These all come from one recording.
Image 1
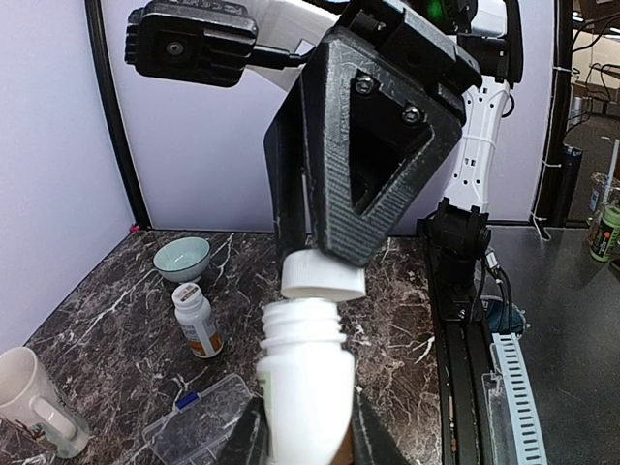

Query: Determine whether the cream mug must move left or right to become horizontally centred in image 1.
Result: right
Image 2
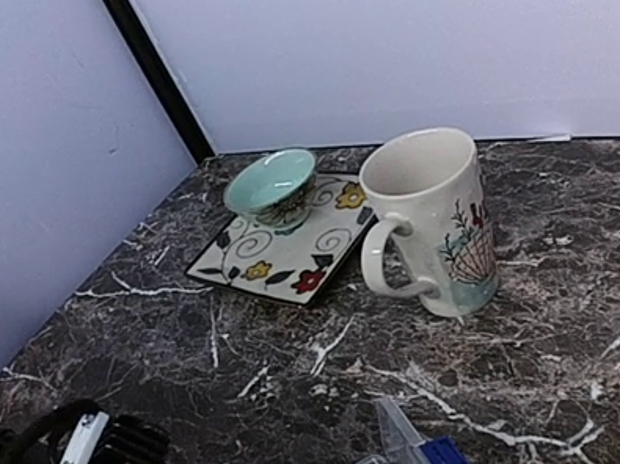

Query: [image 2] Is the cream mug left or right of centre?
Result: right
